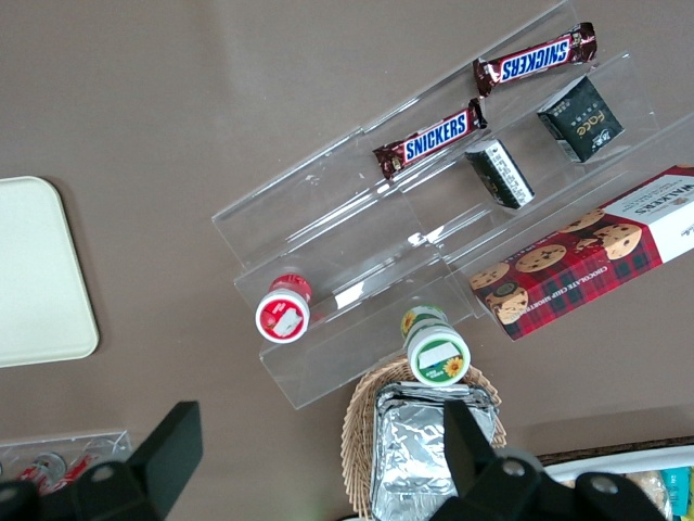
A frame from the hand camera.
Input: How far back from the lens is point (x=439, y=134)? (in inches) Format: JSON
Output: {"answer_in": 18.9}
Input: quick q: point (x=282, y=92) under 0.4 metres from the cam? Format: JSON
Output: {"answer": false}
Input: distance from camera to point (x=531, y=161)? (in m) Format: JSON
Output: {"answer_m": 0.567}
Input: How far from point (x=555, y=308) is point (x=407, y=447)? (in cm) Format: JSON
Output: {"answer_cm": 28.8}
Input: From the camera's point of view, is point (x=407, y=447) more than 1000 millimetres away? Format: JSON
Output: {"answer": false}
